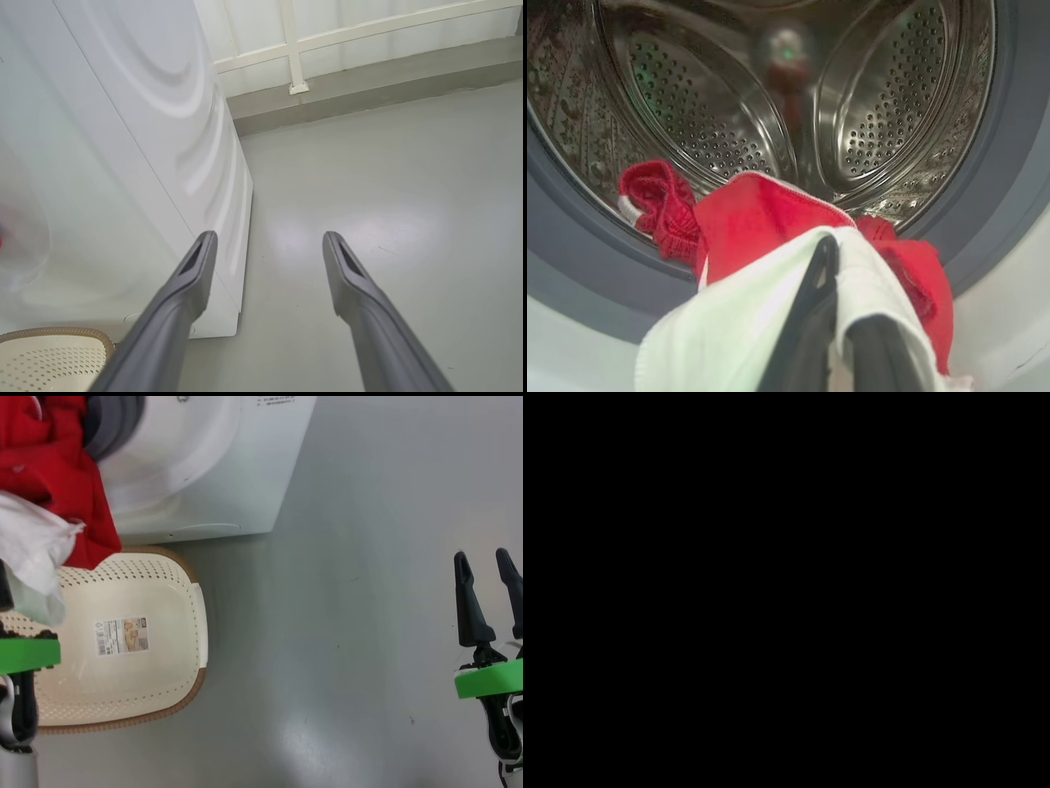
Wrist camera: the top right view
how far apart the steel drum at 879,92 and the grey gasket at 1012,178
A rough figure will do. Approximately 0.35 metres.
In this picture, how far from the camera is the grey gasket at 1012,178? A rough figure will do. Close to 0.15 metres.
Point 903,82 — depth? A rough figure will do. That's 0.45 metres.
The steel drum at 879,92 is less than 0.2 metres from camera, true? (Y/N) N
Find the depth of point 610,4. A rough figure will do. The camera is 0.46 metres from point 610,4.
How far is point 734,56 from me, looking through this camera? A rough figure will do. About 0.47 metres from the camera.
